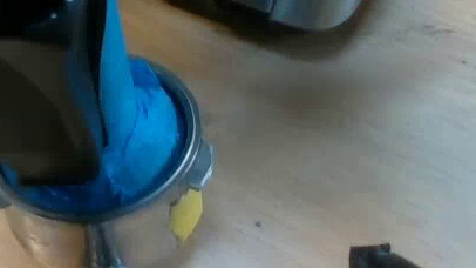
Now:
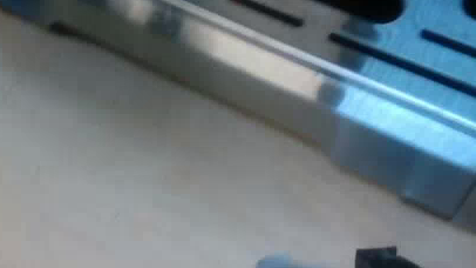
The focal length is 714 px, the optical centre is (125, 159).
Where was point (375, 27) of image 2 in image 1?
out of view
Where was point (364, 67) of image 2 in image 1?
out of view
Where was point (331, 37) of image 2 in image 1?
out of view
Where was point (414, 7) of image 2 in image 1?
out of view
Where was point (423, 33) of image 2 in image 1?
out of view
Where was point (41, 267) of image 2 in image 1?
out of view
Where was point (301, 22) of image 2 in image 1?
out of view
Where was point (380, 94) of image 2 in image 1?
out of view
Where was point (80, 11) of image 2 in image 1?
out of view
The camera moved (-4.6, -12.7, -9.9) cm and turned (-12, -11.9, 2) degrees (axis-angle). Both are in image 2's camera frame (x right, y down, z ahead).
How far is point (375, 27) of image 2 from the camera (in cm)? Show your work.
Same point in image 1: out of view, so can't triangulate
Depth ≈ 30.9 cm
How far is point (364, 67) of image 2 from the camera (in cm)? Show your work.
Same point in image 1: out of view, so can't triangulate
Depth ≈ 30.3 cm
